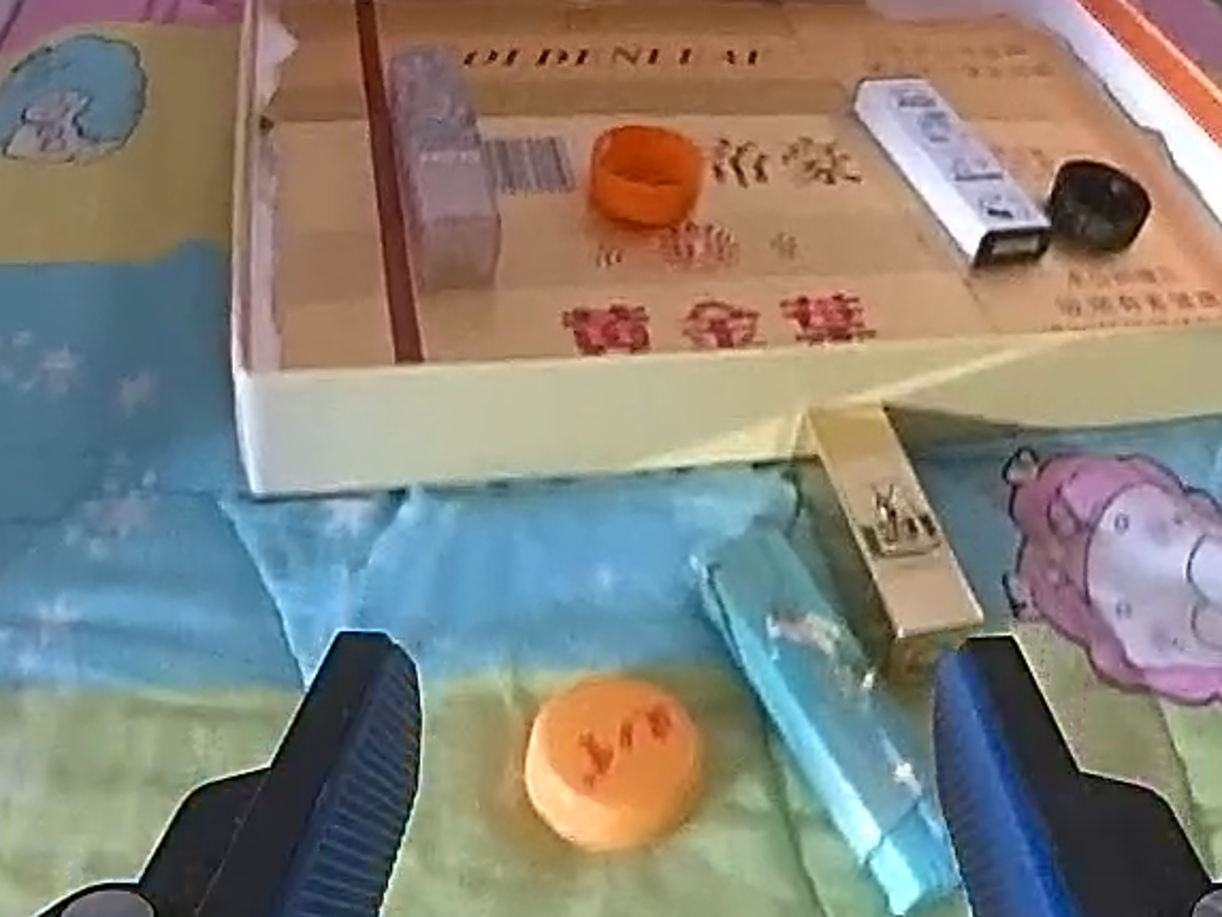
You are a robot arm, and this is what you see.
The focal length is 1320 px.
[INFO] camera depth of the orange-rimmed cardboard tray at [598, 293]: 32.1 cm
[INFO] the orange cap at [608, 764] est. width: 3.0 cm
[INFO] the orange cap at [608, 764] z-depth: 21.1 cm
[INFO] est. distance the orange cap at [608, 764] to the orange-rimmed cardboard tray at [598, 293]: 13.7 cm
